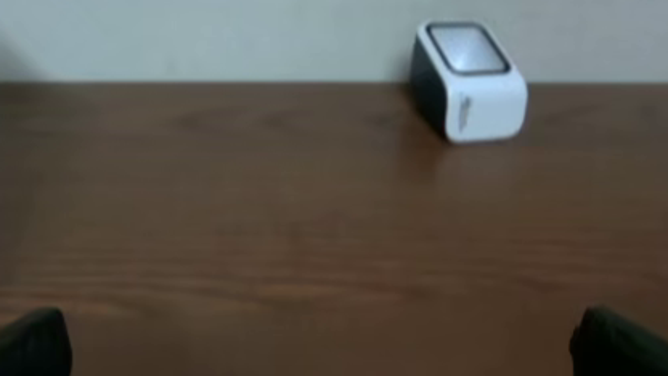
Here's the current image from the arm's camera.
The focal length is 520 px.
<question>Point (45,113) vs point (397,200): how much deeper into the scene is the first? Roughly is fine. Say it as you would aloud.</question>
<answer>seven centimetres</answer>
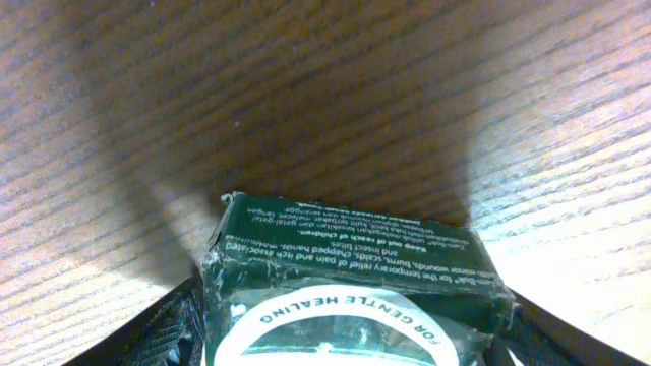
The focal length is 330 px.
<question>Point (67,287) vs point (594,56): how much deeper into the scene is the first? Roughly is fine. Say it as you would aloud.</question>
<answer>three centimetres</answer>
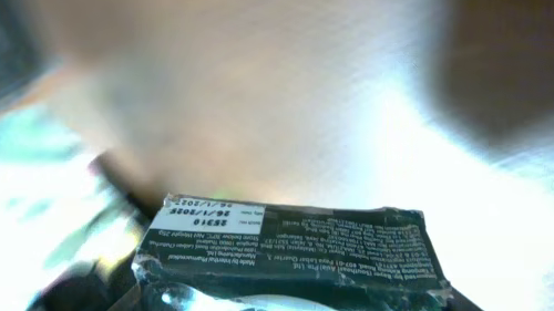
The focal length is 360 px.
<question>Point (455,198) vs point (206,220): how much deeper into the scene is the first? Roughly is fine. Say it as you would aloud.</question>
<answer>six centimetres</answer>
